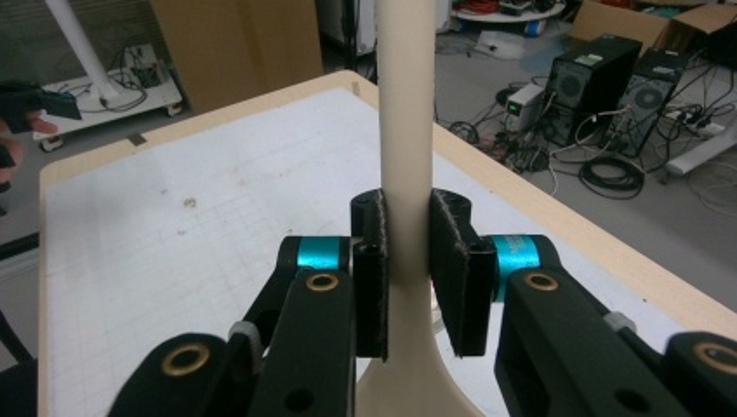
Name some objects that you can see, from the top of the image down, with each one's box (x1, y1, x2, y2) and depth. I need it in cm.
- cardboard box: [568, 0, 737, 52], 188.3 cm
- brown cardboard panel: [153, 0, 322, 113], 186.4 cm
- brown cardboard panel: [568, 0, 667, 52], 214.4 cm
- white metal stand: [33, 0, 183, 151], 197.2 cm
- black computer tower: [539, 35, 641, 146], 140.6 cm
- black computer tower: [603, 49, 688, 156], 134.8 cm
- white power supply box: [504, 83, 544, 132], 161.6 cm
- black cable: [495, 87, 520, 108], 197.1 cm
- white metal stand: [666, 116, 737, 175], 140.3 cm
- black cable: [448, 122, 480, 144], 178.3 cm
- black cable: [579, 156, 645, 200], 145.1 cm

